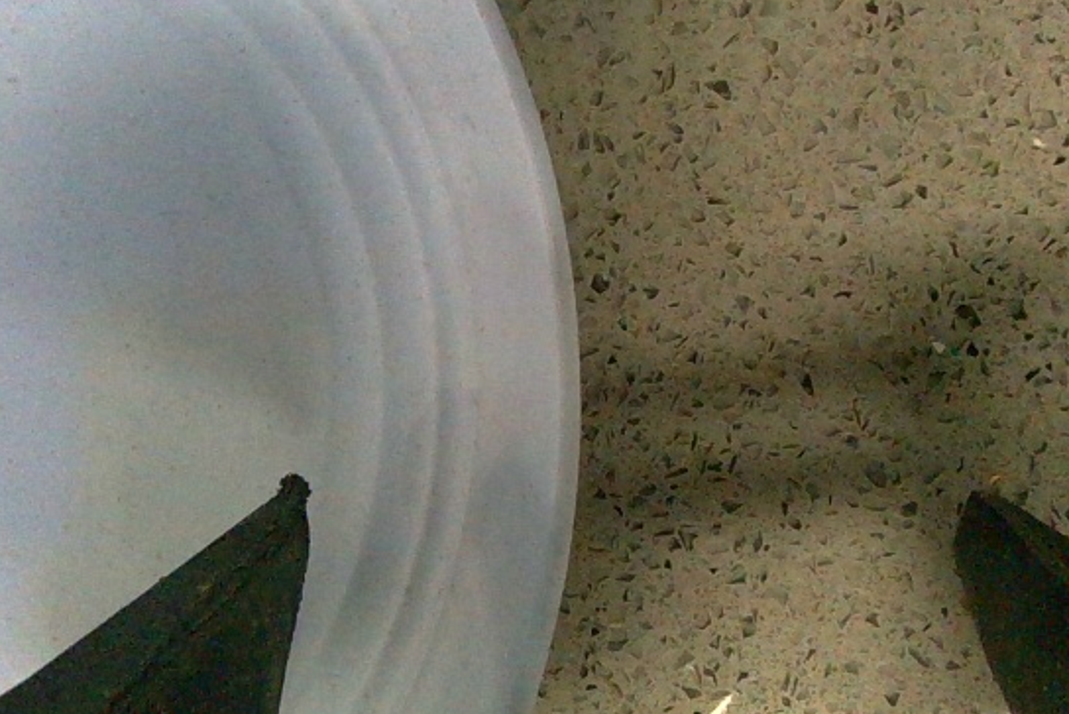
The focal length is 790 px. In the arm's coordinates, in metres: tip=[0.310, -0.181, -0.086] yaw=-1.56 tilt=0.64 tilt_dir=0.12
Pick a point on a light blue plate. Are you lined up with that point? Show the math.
Light blue plate: at (191, 215)
Where the gripper would land, going straight down: (625, 506)
Gap right in the image ≈ -0.063 m
Gap up in the image ≈ 0.041 m
Image right, in the arm's axes = (cos(yaw), sin(yaw)) = (cos(-1.56), sin(-1.56)) = (0.011, -1.000)
Image up, in the arm's axes = (-sin(yaw), cos(yaw)) = (1.000, 0.011)
Move = gap right × image right + gap up × image up = -0.063 × (0.011, -1.000) + 0.041 × (1.000, 0.011) = (0.040, 0.063) m
Target = tip + move = (0.310, -0.181) + (0.040, 0.063) = (0.350, -0.118) m
Distance to move = √(0.040² + 0.063²) = 0.075 m
Lined up (within 0.02 m)? 0.075 ≥ 0.02, so no
